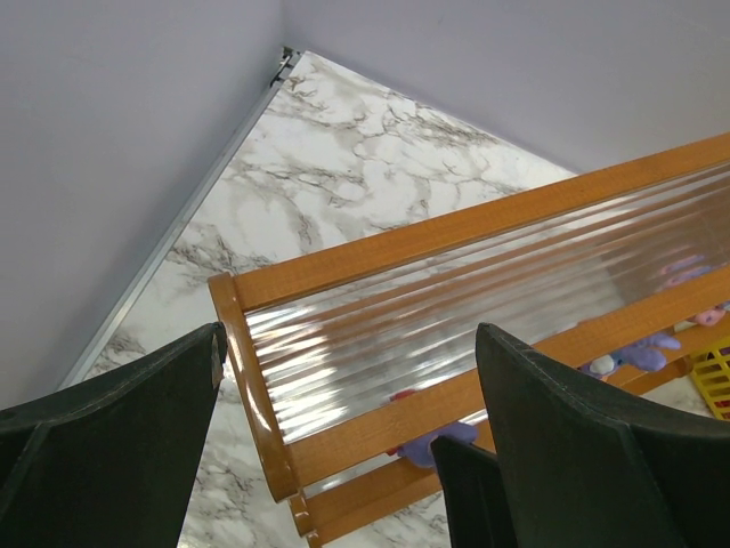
Where along the depth axis is point (221, 98), counting from the camera?
[a] 33.9 cm [b] 56.5 cm [c] 20.3 cm [d] 94.4 cm
=> [b]
Compute the depth of point (546, 224) in camera coordinates.
[a] 38.8 cm [b] 27.3 cm [c] 55.1 cm [d] 19.3 cm
=> [b]
Say the depth of point (194, 155).
[a] 55.8 cm [b] 106.1 cm [c] 29.4 cm
=> [a]
